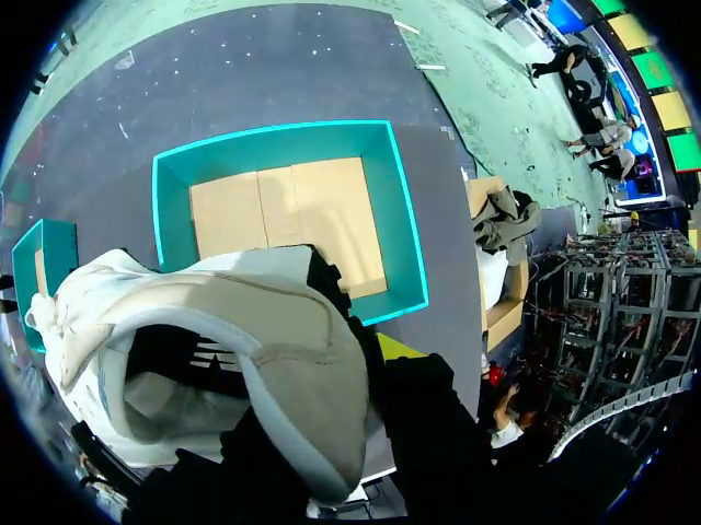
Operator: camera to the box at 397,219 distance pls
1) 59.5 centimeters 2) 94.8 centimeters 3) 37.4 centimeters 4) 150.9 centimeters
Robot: 3)
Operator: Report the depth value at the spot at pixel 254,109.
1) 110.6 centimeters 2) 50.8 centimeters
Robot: 1)
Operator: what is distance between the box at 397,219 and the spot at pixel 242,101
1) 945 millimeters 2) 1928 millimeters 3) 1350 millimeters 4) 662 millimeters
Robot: 3)
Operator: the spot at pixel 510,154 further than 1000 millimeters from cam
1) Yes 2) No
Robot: 1)
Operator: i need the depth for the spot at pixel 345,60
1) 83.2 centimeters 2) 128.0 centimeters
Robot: 2)
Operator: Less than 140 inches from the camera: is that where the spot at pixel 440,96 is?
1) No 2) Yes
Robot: 2)
